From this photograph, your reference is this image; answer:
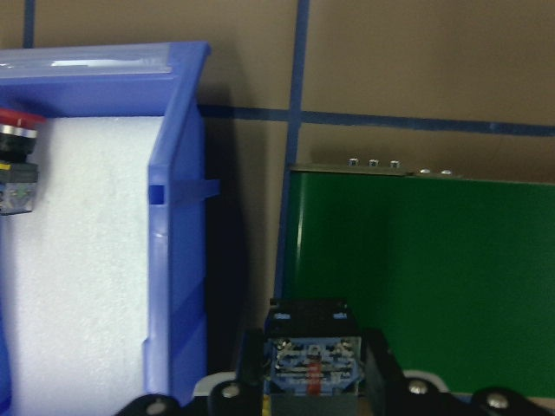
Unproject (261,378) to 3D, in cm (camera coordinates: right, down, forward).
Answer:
(-0.6, 5.2, 12.3)

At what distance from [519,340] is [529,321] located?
0.048ft

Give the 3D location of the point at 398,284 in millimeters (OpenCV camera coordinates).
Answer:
(82, 52, 280)

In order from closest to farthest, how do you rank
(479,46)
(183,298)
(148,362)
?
(148,362) → (183,298) → (479,46)

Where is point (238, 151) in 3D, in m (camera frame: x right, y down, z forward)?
(-0.036, -0.051, 0.348)

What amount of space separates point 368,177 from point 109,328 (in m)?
0.244

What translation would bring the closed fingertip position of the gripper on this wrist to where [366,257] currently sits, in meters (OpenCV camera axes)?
(0.048, -0.024, 0.120)

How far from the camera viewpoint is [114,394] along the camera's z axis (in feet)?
1.113

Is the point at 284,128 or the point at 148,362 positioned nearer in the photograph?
the point at 148,362

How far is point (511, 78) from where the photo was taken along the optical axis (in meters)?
0.331

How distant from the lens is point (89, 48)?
11.92 inches

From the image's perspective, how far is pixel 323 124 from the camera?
0.342 m

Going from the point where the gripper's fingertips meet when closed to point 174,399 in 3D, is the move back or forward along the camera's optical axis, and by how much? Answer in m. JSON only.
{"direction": "back", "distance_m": 0.052}

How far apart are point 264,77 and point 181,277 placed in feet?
0.600

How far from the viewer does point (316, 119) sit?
1.122 feet

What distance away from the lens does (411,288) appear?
0.279m

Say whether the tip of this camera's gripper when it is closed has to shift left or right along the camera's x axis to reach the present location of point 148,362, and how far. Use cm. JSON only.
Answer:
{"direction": "left", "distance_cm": 8.5}

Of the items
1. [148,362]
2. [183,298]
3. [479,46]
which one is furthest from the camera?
[479,46]

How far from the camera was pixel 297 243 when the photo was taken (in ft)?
0.928

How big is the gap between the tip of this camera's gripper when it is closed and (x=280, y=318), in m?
0.018

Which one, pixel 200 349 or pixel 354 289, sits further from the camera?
pixel 200 349

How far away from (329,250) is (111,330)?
198mm

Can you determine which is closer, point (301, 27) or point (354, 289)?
point (354, 289)

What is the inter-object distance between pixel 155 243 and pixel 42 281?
18.2 centimetres

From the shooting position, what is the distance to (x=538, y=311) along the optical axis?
10.84 inches

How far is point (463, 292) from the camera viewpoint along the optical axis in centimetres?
27.8

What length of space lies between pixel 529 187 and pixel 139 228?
0.291 m
